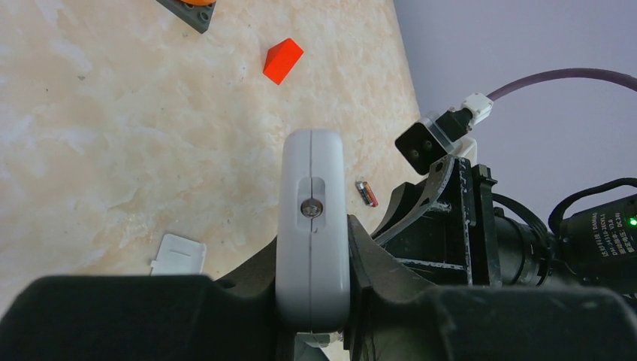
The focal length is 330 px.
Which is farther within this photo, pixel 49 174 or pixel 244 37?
pixel 244 37

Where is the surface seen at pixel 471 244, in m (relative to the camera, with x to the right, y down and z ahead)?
(0.091, 0.040, 0.200)

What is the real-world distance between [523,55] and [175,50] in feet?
2.16

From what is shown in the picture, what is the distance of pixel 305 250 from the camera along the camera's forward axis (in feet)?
0.26

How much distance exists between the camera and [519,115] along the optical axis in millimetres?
674

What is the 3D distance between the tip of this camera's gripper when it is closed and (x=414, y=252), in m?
0.08

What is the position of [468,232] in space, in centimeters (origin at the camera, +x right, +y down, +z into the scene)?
(9.1, 3.2, 20.4)

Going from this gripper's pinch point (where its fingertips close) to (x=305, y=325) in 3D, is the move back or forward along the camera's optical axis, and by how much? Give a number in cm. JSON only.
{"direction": "back", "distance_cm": 7.4}

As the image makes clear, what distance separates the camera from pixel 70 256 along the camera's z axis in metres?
0.20

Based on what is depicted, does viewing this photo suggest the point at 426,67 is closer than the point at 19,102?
No

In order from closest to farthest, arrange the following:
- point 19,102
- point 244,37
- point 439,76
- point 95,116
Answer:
point 19,102, point 95,116, point 244,37, point 439,76

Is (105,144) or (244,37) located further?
(244,37)

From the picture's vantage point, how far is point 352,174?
0.48 metres

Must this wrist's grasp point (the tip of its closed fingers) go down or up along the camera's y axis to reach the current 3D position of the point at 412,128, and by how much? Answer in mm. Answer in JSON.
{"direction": "up", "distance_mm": 63}

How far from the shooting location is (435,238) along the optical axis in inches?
8.00

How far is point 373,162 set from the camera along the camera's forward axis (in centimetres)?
53.4

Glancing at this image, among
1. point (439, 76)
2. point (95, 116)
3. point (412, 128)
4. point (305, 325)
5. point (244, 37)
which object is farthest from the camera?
point (439, 76)

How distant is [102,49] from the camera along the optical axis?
9.29 inches

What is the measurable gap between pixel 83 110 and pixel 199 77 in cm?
10.2

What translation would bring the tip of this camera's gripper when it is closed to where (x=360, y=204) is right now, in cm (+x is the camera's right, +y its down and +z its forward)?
(5.5, 1.7, 33.4)

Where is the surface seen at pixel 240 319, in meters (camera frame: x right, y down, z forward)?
(-0.012, 0.021, 0.048)

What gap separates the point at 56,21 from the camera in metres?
0.22

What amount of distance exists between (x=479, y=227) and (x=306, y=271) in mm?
161

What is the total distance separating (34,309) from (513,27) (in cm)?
80.2

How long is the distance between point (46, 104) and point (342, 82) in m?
0.37

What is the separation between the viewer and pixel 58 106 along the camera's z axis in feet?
0.69

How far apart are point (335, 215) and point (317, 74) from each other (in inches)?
15.60
